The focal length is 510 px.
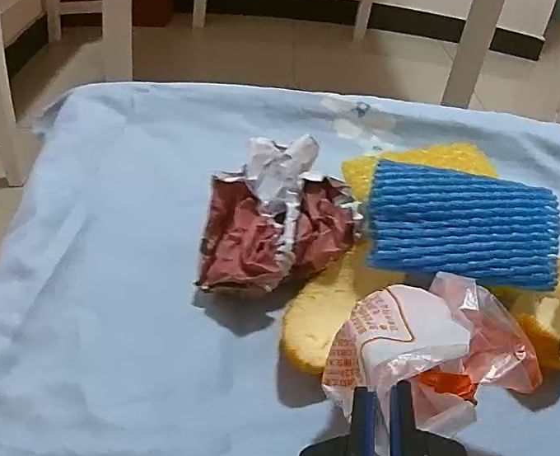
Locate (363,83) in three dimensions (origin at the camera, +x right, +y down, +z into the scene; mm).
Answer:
(245, -447, 1507)

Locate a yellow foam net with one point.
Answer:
[432, 156]

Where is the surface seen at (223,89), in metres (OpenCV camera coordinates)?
(-0.039, -0.091, 0.326)

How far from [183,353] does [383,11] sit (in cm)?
191.2

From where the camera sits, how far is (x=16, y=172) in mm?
989

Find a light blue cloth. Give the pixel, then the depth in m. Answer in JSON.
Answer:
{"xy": [90, 320], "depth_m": 0.204}

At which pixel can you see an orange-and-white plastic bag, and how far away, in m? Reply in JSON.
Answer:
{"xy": [427, 345], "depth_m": 0.139}

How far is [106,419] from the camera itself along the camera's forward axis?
0.567 ft

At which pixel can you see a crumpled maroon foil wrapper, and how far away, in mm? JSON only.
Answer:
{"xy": [271, 237], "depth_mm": 213}

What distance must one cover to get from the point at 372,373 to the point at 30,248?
0.176 m

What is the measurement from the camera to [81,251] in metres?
0.229

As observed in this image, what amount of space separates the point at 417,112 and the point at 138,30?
5.287 feet

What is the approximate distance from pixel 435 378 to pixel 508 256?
3.39 inches

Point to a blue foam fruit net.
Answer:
(464, 224)

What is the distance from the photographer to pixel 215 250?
211 mm

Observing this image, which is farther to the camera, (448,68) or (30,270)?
(448,68)

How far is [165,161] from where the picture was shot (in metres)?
0.285

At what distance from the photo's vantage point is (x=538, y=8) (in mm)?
1822

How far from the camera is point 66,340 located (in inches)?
7.66

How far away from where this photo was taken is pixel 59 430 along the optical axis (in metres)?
0.166

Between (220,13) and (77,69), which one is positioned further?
(220,13)

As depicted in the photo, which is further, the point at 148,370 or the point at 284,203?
the point at 284,203
